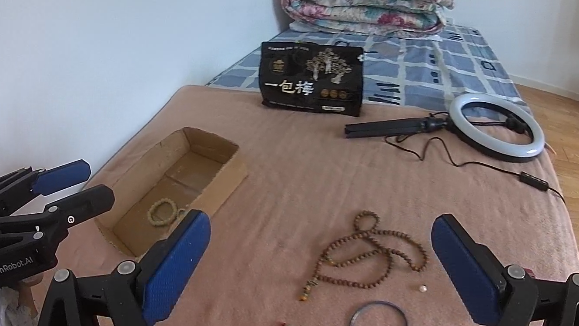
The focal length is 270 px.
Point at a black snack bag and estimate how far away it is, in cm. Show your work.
Pixel: (300, 75)
Opposite edges: (308, 110), (313, 43)
Span in pixels = √((313 − 308)² + (110 − 43)²) = 67 px
Actual span ≈ 15.0 cm
Distance = focal length × actual span / span in pixels = 270 × 15.0 / 67 = 60.4 cm
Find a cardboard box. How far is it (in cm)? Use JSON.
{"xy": [196, 168], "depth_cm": 46.9}
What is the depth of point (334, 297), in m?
0.282
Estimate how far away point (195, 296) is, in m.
0.280
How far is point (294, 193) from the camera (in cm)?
42.2
